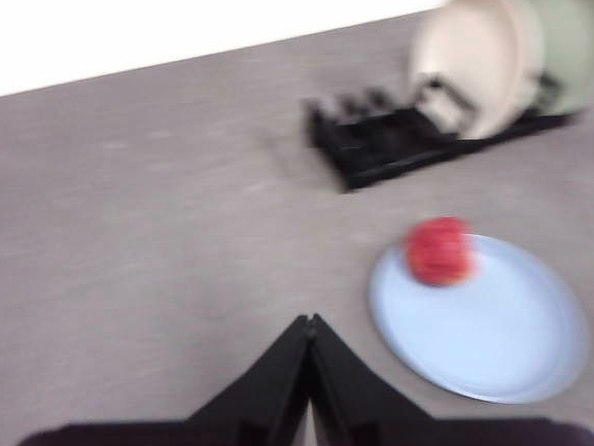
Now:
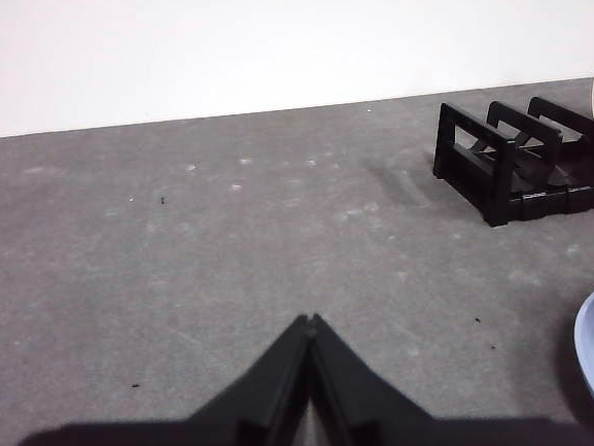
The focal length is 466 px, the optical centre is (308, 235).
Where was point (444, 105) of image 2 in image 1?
[311, 98]
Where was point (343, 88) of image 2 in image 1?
[231, 35]
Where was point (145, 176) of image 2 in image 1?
[77, 160]
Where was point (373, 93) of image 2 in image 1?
[258, 37]
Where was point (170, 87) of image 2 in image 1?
[69, 50]
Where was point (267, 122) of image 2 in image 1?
[167, 79]
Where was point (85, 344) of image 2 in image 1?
[92, 322]
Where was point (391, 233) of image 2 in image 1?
[280, 206]
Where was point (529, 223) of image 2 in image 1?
[370, 189]
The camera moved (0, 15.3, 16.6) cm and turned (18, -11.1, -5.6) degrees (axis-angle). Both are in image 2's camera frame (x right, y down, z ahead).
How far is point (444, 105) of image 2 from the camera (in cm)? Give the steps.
Match in image 1: (311, 98)
Lens distortion: small
Without the rotation = (311, 98) rotated by (-18, 11.1, 5.6) degrees = (407, 252)
Parallax in y = 252 - 105 = 147 px
Pixels from centre = 252 - 235 = 17 px
Depth = (focal length * move down - pixels from centre * move ahead) / parallax = (466 * 15.3 - 17 * 16.6) / 147 = (7129.8 - 282.2) / 147 = 6847.6 / 147 = 46.6 cm
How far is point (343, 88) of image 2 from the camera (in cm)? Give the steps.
Match in image 1: (231, 35)
Lens distortion: small
Without the rotation = (231, 35) rotated by (-18, 11.1, 5.6) degrees = (336, 192)
Parallax in y = 192 - 88 = 104 px
Pixels from centre = 192 - 235 = -43 px
Depth = (focal length * move down - pixels from centre * move ahead) / parallax = (466 * 15.3 - (-43) * 16.6) / 104 = (7129.8 - (-713.8)) / 104 = 7843.6 / 104 = 75.4 cm
